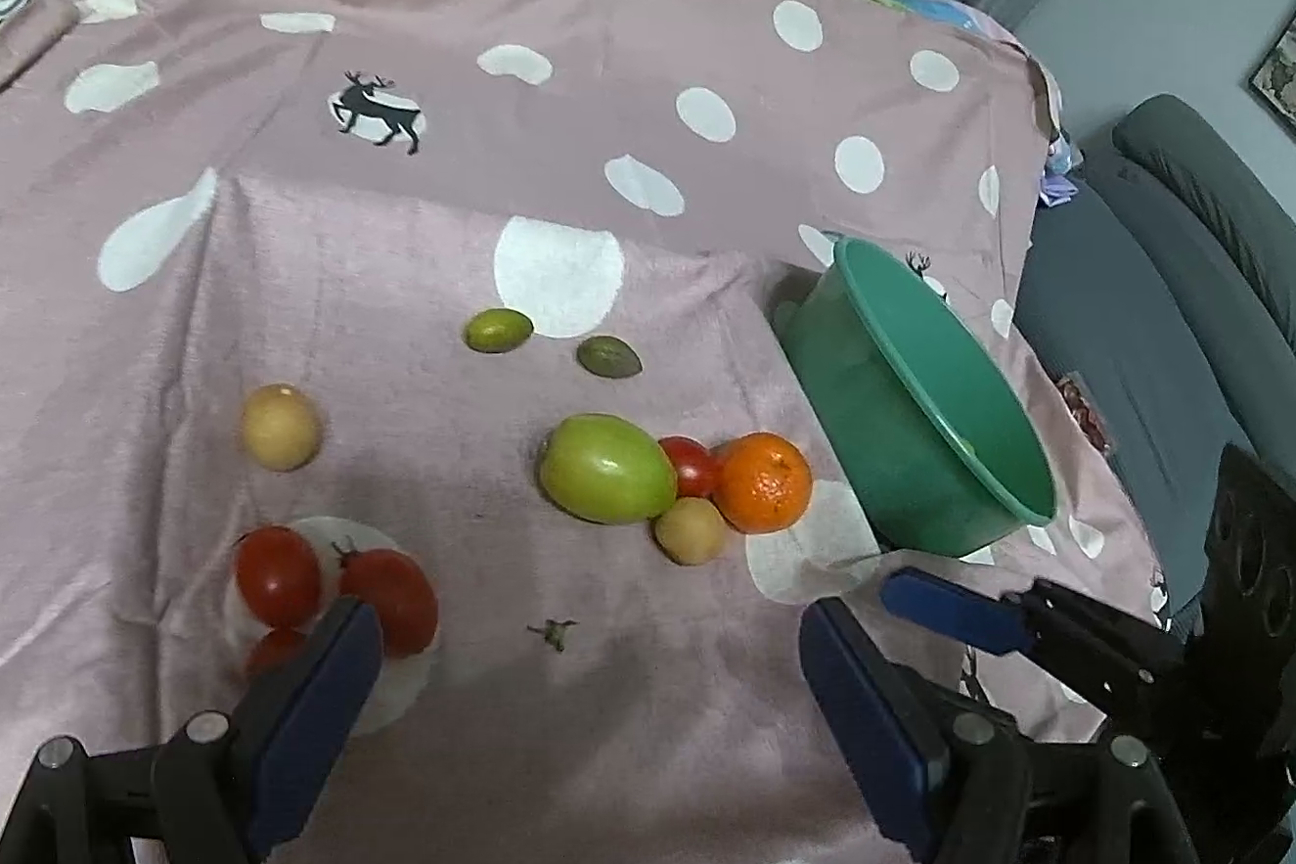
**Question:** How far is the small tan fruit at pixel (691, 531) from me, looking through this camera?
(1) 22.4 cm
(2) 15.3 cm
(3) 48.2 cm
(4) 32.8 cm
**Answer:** 1

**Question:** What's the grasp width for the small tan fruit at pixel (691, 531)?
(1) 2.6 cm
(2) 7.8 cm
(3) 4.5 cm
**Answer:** 1

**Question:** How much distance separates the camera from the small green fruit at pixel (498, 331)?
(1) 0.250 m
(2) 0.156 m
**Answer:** 1

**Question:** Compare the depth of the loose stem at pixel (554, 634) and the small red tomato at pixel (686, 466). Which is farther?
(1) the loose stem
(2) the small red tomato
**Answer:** 2

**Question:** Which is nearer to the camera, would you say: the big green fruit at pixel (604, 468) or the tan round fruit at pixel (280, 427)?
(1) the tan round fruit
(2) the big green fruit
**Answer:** 1

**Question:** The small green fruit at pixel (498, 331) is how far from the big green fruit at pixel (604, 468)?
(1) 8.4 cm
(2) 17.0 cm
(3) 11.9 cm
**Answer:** 1

